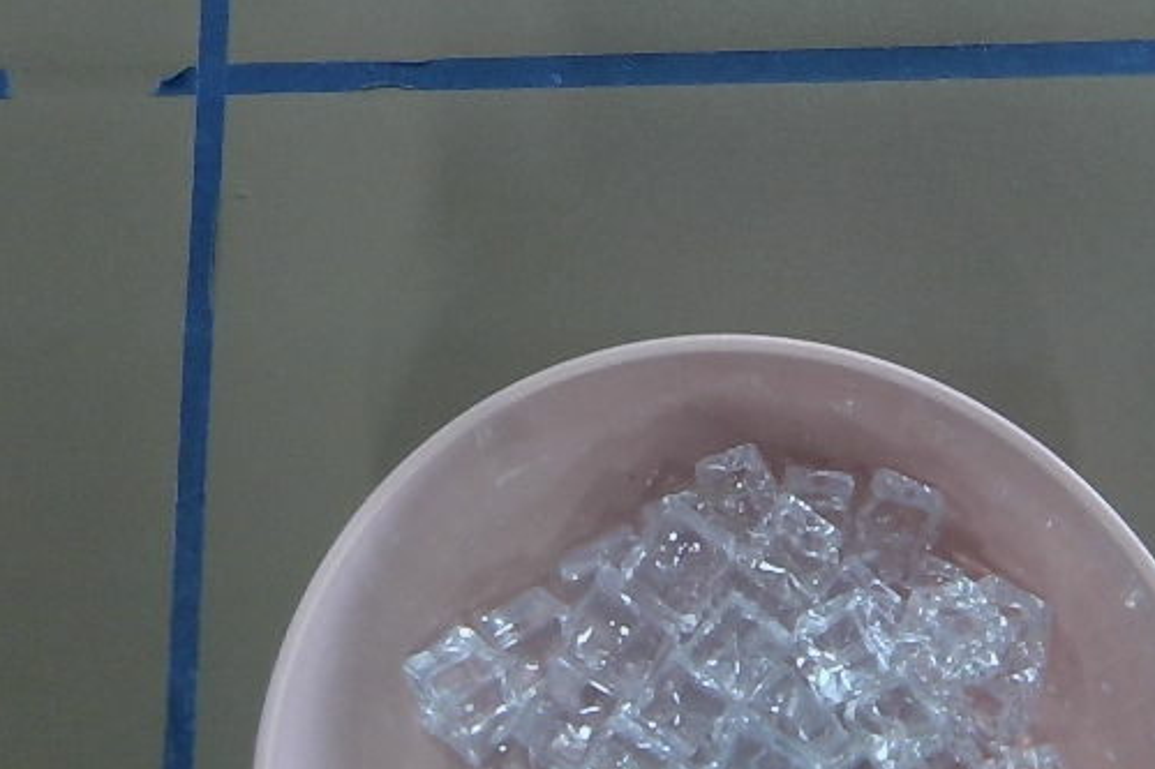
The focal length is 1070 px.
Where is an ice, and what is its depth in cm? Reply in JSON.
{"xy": [456, 680], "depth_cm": 28.1}
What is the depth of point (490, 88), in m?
0.336
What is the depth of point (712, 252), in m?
0.324
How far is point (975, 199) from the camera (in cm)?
31.6
